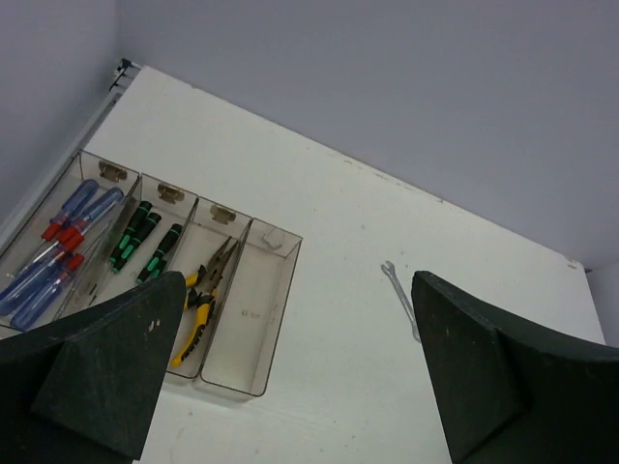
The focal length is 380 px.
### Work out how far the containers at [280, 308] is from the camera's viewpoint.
0.514 metres

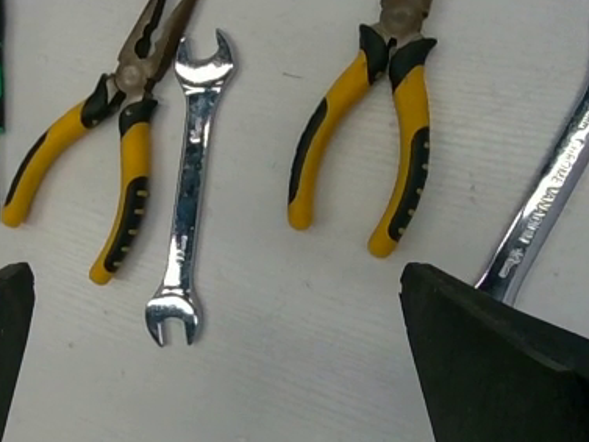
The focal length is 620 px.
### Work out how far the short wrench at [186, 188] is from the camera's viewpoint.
0.299 metres

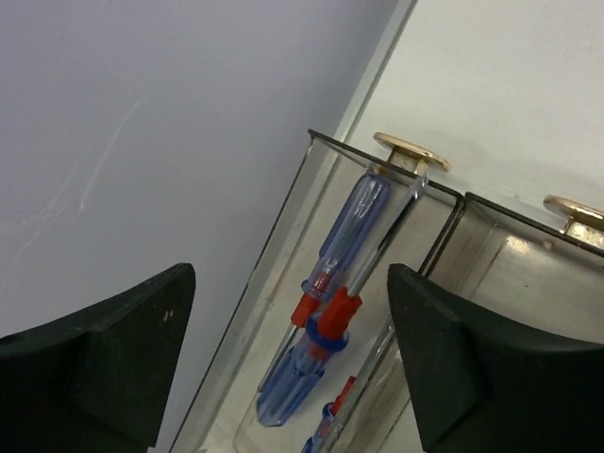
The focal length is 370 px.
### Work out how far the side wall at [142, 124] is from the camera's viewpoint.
0.185 metres

